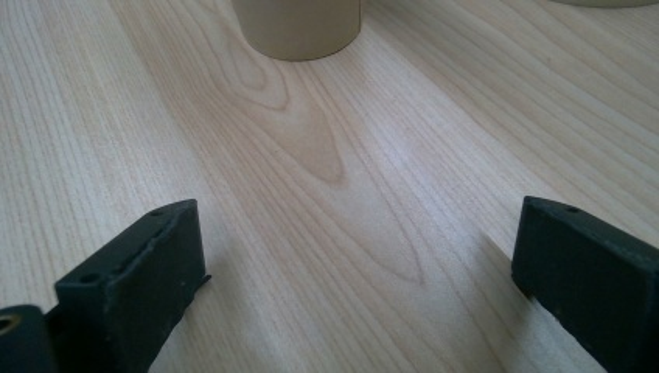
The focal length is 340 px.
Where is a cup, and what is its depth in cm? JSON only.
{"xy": [296, 30], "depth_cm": 12.3}
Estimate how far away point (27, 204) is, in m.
0.106
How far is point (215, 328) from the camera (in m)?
0.090
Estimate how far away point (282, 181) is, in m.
0.110
